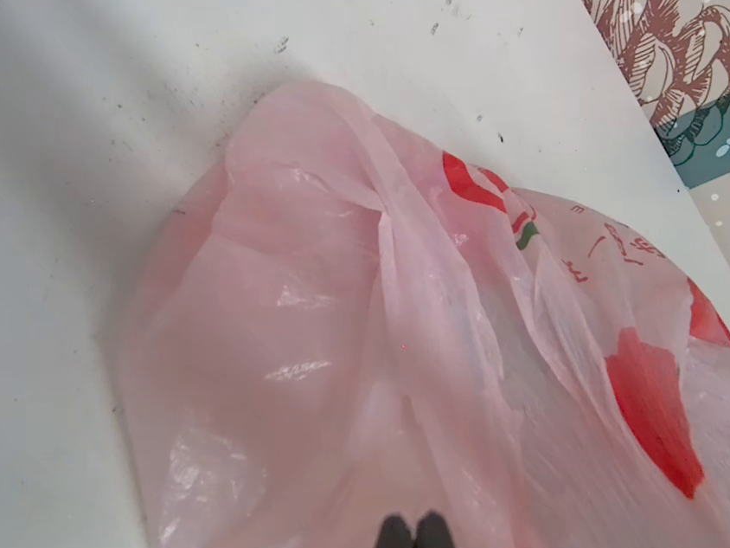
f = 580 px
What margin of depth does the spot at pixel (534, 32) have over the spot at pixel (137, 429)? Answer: 0.259 metres
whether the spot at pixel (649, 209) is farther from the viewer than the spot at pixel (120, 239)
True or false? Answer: true
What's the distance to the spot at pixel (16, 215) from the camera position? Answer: 0.197 metres
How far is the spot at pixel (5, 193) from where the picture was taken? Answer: 0.197 metres
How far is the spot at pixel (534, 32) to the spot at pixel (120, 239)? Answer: 0.384 metres
